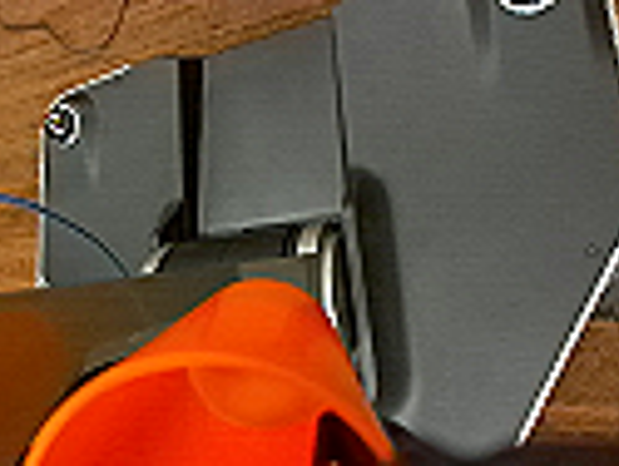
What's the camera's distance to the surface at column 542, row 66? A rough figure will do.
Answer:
The surface at column 542, row 66 has a depth from the camera of 38 cm.
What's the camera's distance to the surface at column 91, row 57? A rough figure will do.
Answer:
The surface at column 91, row 57 has a depth from the camera of 82 cm.
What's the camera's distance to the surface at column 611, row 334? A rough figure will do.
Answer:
The surface at column 611, row 334 has a depth from the camera of 58 cm.
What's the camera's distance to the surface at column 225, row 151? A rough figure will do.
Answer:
The surface at column 225, row 151 has a depth from the camera of 53 cm.
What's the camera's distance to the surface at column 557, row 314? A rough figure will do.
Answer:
The surface at column 557, row 314 has a depth from the camera of 35 cm.
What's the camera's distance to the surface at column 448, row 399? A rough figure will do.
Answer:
The surface at column 448, row 399 has a depth from the camera of 37 cm.
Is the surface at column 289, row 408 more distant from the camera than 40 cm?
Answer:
No
